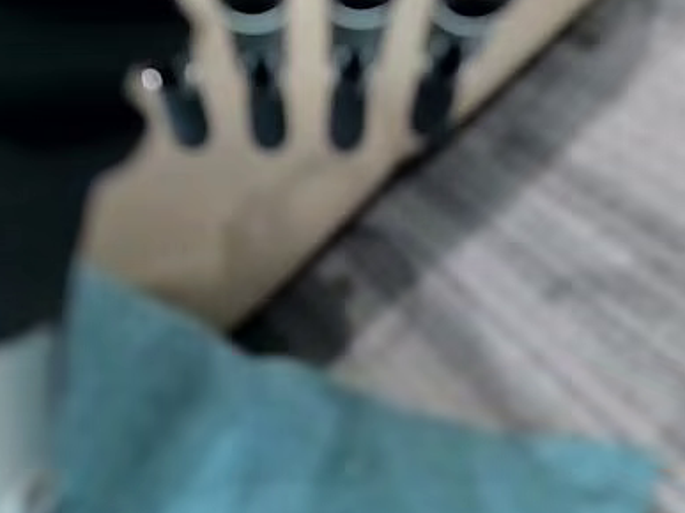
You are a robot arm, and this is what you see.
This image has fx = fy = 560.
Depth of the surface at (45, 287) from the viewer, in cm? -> 7.3
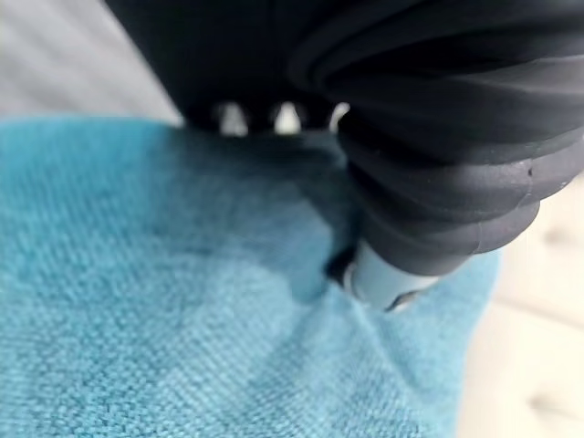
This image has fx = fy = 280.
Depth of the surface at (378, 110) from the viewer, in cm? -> 6.8
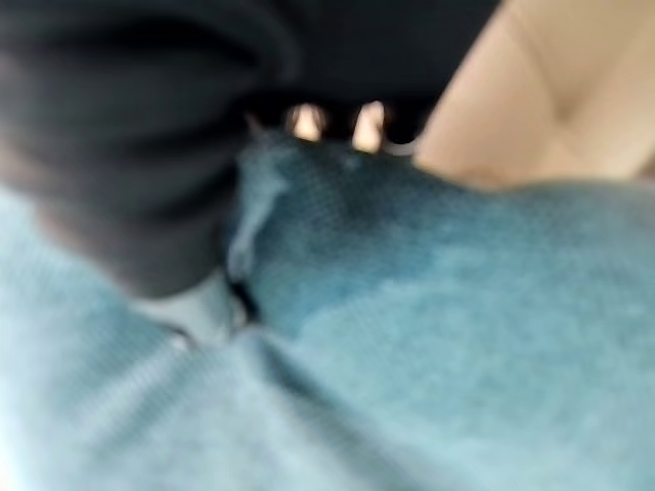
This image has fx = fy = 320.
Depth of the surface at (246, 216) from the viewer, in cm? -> 8.5
